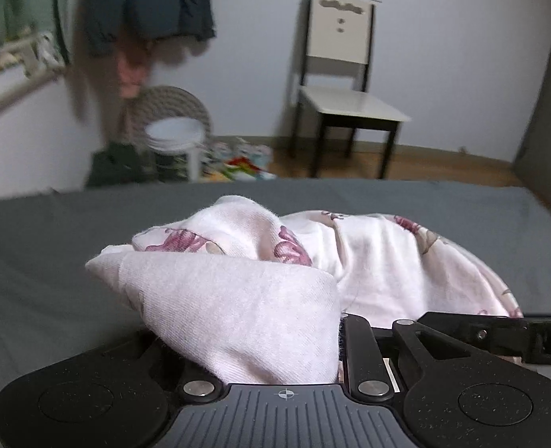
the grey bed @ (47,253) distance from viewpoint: 12.0 inches
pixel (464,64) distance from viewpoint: 56.5 inches
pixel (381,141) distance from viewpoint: 67.3 inches
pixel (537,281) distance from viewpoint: 14.0 inches
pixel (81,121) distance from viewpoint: 42.2 inches
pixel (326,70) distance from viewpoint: 53.5 inches
